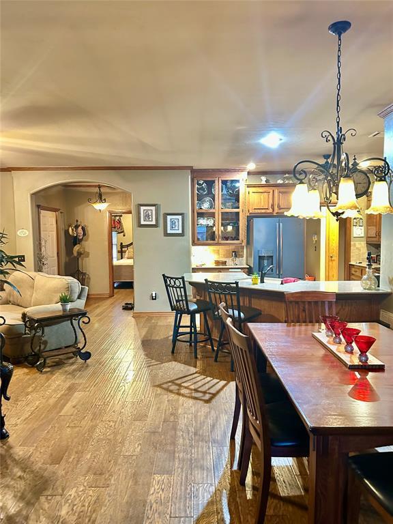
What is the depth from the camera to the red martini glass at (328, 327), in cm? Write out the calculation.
Edge pixels: (329, 315), (329, 336)
True size across the line of sight ≈ 13.2 cm
Size in the image = 336 − 315 = 21 px
Focal length ≈ 380 px
Distance = focal length × true size ÷ size in the image = 380 × 13.2 ÷ 21 = 238.9 cm
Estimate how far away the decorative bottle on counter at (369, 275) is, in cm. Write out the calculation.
Edge pixels: (367, 252), (375, 289)
True size across the line of sight ≈ 36.4 cm
Size in the image = √((375 − 367)² + (289 − 252)²) = 38 px
Distance = focal length × true size ÷ size in the image = 380 × 36.4 ÷ 38 = 364.0 cm
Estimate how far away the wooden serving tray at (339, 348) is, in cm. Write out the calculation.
Edge pixels: (316, 332), (376, 370)
True size across the line of sight ≈ 37.6 cm
Size in the image = √((376 − 316)² + (370 − 332)²) = 71 px
Distance = focal length × true size ÷ size in the image = 380 × 37.6 ÷ 71 = 201.2 cm
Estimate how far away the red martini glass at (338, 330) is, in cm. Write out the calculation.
Edge pixels: (338, 319), (338, 343)
True size across the line of sight ≈ 14.3 cm
Size in the image = 343 − 319 = 24 px
Distance = focal length × true size ÷ size in the image = 380 × 14.3 ÷ 24 = 226.4 cm
